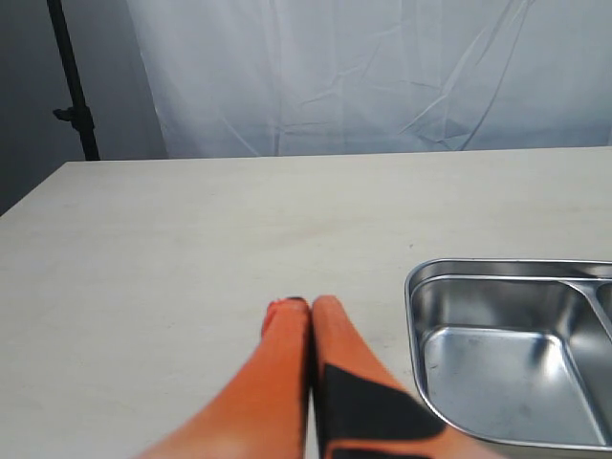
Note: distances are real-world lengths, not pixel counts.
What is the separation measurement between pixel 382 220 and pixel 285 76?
0.300m

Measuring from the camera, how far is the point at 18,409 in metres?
0.341

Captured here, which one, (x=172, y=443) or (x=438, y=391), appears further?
(x=438, y=391)

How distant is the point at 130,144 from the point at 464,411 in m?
0.663

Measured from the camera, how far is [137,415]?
33.2cm

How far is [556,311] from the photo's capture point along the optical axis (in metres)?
0.363

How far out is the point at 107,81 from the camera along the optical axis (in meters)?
0.740

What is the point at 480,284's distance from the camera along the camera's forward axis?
36.2 centimetres

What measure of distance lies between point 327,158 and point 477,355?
38.2cm

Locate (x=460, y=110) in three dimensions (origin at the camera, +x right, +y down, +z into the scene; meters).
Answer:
(0.234, -0.147, 0.710)

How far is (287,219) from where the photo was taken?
54.1cm

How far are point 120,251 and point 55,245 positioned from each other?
0.079 m

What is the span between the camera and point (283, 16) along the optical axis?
66.4 cm

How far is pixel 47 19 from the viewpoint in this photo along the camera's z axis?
2.431ft

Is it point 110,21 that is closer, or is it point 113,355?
point 113,355

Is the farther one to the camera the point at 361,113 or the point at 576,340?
the point at 361,113

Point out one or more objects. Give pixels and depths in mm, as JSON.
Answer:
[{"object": "lunch box", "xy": [497, 277], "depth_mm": 360}, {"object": "black stand pole", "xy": [72, 86], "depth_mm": 681}]

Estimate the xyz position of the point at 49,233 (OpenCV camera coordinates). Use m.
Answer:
(-0.292, 0.029, 0.543)
